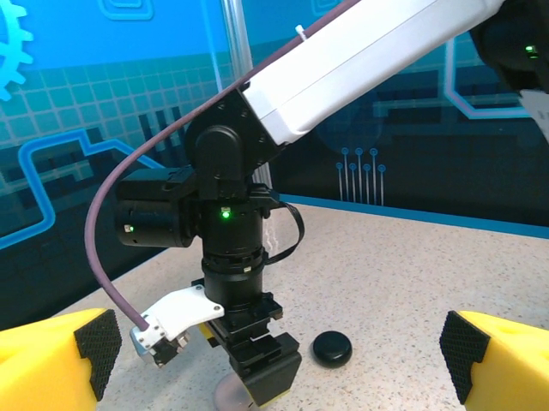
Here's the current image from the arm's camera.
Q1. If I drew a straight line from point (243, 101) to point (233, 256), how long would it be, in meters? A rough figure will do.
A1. 0.13 m

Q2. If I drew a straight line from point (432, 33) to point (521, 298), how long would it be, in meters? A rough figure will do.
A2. 0.41 m

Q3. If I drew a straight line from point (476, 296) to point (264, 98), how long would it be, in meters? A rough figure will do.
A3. 0.43 m

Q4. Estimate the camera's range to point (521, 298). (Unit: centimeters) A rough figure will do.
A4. 46 cm

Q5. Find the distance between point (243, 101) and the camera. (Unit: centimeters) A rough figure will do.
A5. 24 cm

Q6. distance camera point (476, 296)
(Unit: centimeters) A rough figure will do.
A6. 47 cm

